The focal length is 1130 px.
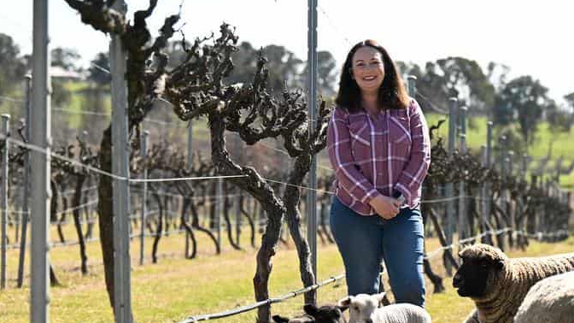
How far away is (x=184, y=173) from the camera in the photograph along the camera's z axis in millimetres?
30164

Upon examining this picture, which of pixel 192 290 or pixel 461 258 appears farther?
pixel 192 290

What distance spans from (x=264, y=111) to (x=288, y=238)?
3356cm

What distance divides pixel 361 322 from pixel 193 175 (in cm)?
2401

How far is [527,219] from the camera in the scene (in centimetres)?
5200

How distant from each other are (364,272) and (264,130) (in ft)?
7.43

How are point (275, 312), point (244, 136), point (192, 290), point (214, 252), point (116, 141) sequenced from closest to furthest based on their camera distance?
point (116, 141) < point (244, 136) < point (275, 312) < point (192, 290) < point (214, 252)

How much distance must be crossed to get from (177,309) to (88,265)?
1146 centimetres

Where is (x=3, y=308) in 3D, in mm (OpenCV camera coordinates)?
(-3924, 2045, 15693)

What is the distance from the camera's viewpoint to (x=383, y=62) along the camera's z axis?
7858mm

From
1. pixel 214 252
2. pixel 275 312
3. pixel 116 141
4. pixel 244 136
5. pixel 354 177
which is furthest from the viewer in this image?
pixel 214 252

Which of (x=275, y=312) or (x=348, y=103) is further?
(x=275, y=312)

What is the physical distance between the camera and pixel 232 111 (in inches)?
348

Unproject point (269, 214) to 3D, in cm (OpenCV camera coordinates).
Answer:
(-14, 41, 874)

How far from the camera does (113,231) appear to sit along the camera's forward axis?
606 cm

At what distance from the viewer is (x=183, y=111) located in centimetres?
801

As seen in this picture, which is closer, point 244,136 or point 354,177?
point 354,177

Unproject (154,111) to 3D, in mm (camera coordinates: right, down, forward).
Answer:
(-6323, -2376, 53956)

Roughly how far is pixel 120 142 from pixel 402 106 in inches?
108

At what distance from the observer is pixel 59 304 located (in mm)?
16533

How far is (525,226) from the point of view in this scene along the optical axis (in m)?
47.7

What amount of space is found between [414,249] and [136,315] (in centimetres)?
724

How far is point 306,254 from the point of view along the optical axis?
9.92 meters
